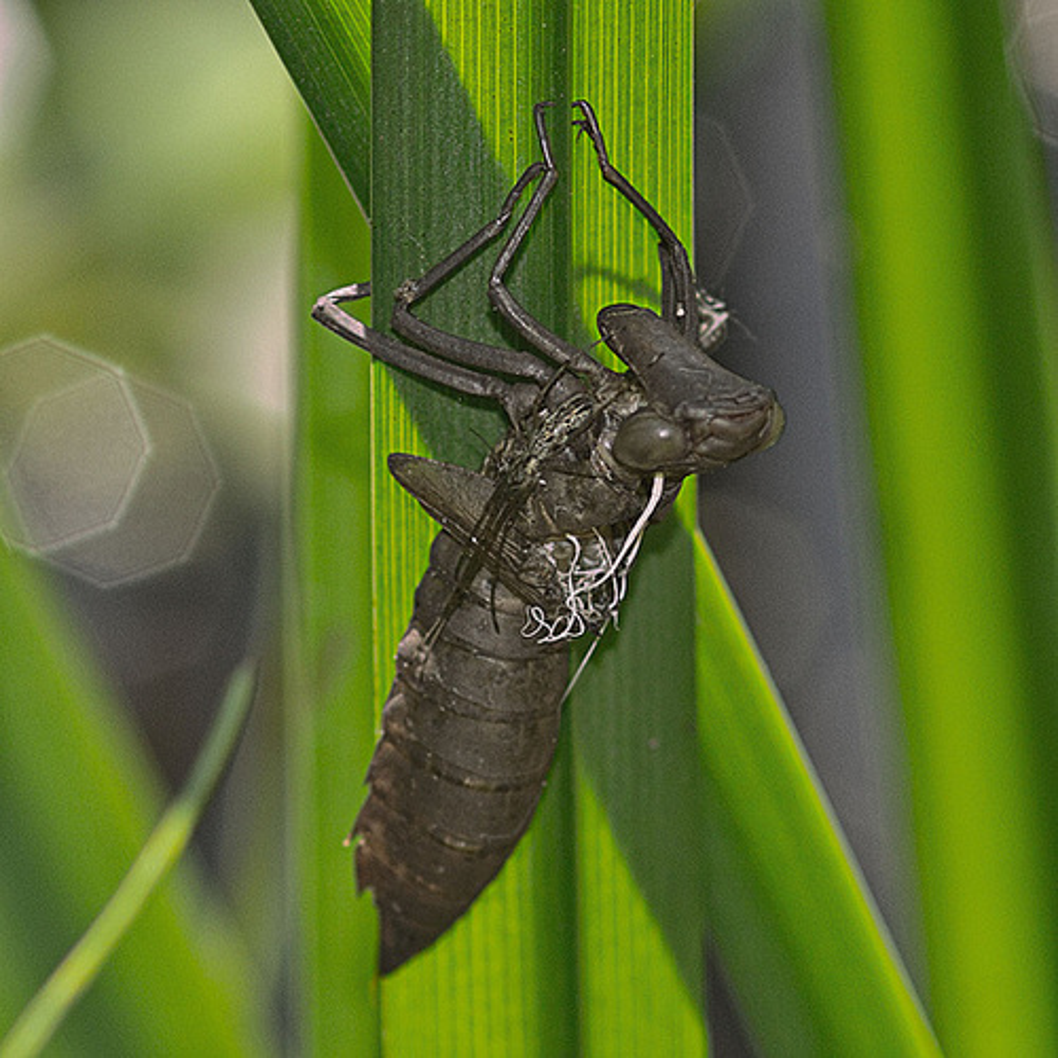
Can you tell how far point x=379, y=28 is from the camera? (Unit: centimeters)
8.3
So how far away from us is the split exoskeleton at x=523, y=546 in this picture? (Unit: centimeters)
9.4
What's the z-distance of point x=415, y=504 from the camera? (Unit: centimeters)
9.1
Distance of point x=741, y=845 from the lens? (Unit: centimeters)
9.5
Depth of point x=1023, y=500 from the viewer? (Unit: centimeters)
8.6
